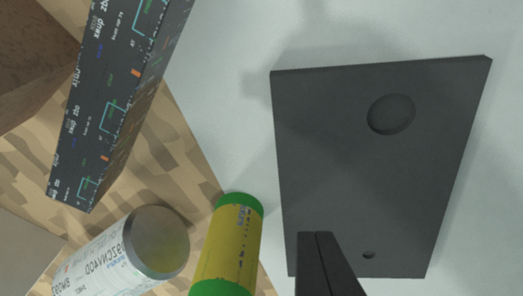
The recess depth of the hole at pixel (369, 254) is 0.4 cm.
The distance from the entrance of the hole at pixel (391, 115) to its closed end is 0.8 cm.
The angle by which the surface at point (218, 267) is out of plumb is 0°.
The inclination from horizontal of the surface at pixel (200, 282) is 89°.
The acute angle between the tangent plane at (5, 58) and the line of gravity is 0°.
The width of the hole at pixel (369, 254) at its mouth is 1.2 cm.
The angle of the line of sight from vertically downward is 33°.
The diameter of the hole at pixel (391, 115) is 3.1 cm.
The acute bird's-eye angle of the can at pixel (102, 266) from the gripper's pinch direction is 41°.
